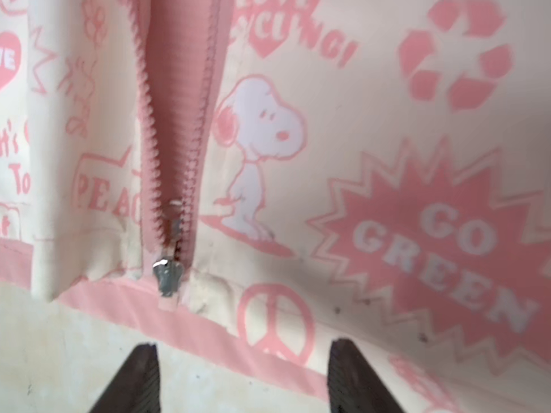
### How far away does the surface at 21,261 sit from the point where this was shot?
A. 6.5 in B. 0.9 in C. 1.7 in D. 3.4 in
A

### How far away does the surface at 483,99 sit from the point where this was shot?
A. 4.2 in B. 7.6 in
A

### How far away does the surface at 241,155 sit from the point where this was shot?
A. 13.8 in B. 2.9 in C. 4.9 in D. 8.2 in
C

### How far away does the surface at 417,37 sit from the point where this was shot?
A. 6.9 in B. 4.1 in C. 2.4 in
B

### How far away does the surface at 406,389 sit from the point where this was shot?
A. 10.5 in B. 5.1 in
B

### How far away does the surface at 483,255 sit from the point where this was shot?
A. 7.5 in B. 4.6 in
B

